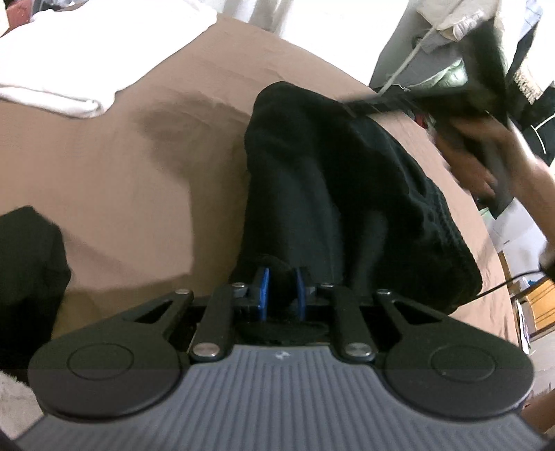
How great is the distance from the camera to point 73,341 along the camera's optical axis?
53 millimetres

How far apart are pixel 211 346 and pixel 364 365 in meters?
0.04

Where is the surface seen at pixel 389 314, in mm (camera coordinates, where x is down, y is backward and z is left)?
(29, -80, -37)

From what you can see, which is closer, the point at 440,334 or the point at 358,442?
the point at 358,442

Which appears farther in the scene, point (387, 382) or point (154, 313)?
point (154, 313)

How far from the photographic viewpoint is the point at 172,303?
8.8cm

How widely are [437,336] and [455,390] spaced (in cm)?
2.2

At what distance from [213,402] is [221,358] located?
16 millimetres

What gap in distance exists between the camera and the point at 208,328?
0.07 meters

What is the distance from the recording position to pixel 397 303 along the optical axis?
0.09 m

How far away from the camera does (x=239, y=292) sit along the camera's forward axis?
0.10m

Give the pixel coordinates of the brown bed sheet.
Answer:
(121, 173)

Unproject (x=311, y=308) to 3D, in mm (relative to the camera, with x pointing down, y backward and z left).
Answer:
(32, -102, -12)

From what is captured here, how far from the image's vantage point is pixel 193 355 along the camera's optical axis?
0.06m

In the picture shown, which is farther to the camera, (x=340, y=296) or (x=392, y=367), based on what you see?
(x=340, y=296)

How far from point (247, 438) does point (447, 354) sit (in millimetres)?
54

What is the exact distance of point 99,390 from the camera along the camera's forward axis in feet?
0.13

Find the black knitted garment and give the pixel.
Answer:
[333, 194]

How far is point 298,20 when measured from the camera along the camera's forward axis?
2.302ft
